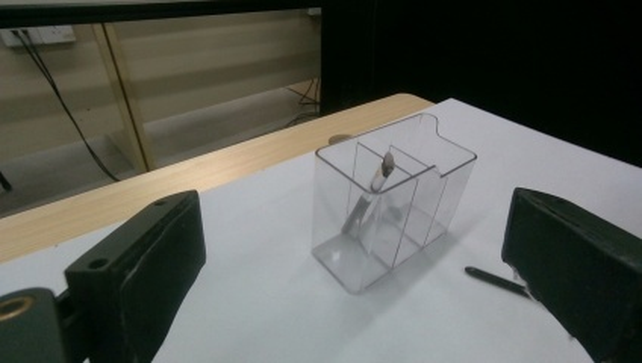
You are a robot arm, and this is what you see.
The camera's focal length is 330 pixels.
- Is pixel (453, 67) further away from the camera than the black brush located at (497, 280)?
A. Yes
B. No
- A. Yes
